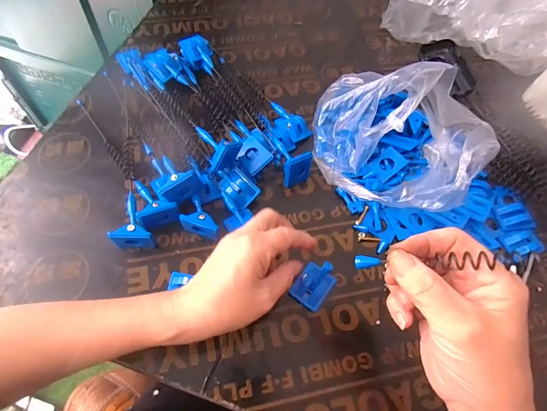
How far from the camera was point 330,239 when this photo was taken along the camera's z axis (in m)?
0.38

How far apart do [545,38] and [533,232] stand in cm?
26.4

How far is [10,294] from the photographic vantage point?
314 mm

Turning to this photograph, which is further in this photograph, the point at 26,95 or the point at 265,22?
the point at 26,95

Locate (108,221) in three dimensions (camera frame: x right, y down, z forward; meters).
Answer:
(-0.190, 0.019, 0.362)

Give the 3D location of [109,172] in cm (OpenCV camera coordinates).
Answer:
(-20.3, -4.1, 39.3)

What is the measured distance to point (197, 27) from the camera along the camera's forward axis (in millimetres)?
540

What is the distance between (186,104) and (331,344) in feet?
1.21

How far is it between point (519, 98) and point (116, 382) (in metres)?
0.86

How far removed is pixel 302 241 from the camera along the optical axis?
298 millimetres

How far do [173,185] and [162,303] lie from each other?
13.4 centimetres

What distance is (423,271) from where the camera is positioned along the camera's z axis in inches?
8.43

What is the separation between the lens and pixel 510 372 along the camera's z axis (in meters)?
0.19

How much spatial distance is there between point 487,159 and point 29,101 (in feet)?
4.85

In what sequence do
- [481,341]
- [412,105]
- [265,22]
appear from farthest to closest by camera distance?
[265,22] > [412,105] > [481,341]

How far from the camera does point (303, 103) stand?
48.1cm

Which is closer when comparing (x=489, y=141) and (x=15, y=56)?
(x=489, y=141)

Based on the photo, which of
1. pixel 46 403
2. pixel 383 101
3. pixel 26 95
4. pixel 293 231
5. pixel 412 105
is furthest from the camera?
pixel 26 95

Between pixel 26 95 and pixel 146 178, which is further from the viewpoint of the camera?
pixel 26 95

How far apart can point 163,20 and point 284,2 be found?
21.3cm

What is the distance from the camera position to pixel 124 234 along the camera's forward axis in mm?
328

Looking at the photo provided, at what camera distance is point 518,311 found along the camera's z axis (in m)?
0.20

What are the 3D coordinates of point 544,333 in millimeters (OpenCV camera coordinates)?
(286, 136, 358)
